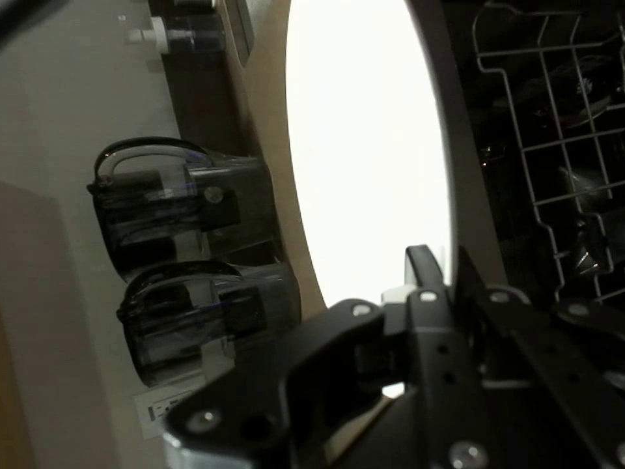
Seen from the camera, pixel (71, 179) lies at a depth of 86.1 cm.
Seen from the camera, pixel (523, 167) lies at a depth of 47.4 cm.
Seen from the camera, pixel (38, 209) lies at a depth of 84.5 cm.
Seen from the camera, pixel (618, 371) lies at a depth of 10.8 cm.
Seen from the camera, pixel (610, 217) lies at a depth of 46.9 cm.
Seen from the camera, pixel (220, 398) lies at a depth of 9.3 cm.
